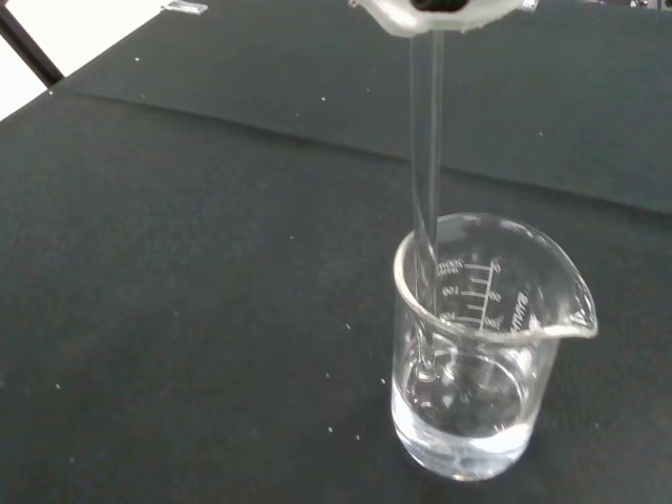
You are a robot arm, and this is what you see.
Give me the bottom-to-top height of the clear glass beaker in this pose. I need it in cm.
9.6 centimeters
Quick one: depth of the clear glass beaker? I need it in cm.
26.6 centimeters
